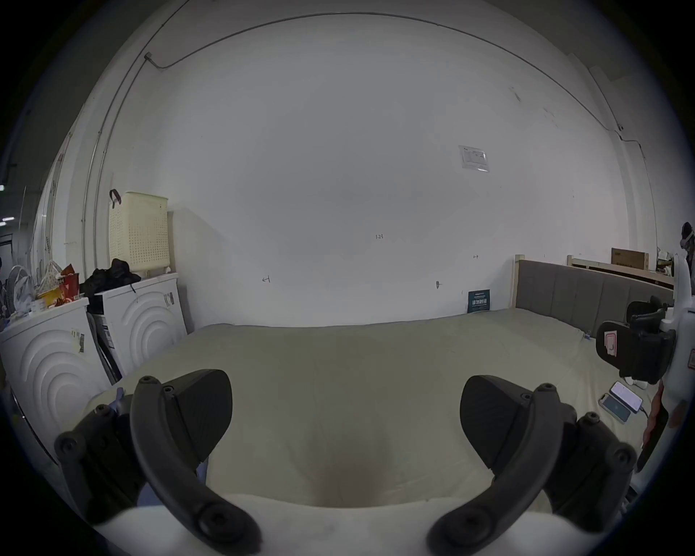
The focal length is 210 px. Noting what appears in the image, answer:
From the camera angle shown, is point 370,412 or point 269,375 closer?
point 370,412

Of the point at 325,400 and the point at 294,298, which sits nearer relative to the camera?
the point at 325,400

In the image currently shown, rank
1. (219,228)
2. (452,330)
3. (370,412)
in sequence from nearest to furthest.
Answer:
(370,412) → (452,330) → (219,228)

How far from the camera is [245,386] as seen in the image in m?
0.550

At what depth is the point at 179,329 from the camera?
95.7 cm

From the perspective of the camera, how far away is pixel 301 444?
34.9 cm

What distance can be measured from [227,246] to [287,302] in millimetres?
501

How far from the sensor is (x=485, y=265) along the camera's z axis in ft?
3.632

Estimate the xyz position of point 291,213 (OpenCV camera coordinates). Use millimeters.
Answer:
(-307, -359, 1055)

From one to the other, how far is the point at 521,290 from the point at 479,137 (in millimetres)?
1055

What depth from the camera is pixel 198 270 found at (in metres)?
1.093

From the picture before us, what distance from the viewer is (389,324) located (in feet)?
3.482

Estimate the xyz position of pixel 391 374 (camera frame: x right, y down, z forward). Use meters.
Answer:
(0.141, 0.312, 0.612)

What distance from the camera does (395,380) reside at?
578mm

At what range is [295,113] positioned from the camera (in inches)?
37.69

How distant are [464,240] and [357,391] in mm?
1025

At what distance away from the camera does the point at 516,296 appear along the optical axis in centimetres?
105.5

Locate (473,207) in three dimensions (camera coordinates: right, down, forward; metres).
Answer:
(0.766, -0.436, 1.056)

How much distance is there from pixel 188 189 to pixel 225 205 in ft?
1.208

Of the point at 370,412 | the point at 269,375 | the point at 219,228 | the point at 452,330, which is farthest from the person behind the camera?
the point at 219,228

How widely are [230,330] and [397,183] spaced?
1.242m

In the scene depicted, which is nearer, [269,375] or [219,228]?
[269,375]

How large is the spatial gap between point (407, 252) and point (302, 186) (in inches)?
26.74
